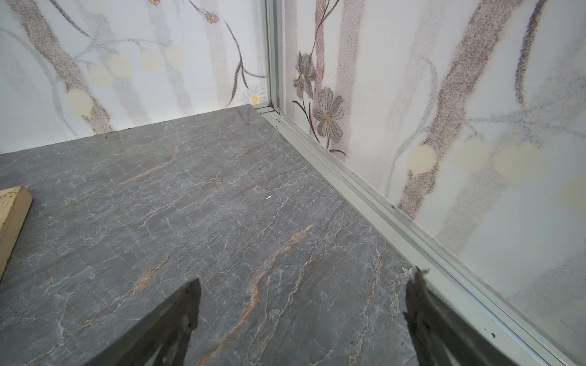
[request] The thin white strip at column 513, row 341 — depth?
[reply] 0.19 m, roughly.
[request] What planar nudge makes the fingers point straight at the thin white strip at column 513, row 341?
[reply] That's 0.20 m right and 0.13 m down.
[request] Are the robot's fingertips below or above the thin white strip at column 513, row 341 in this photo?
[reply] In the photo, the robot's fingertips are above the thin white strip at column 513, row 341.
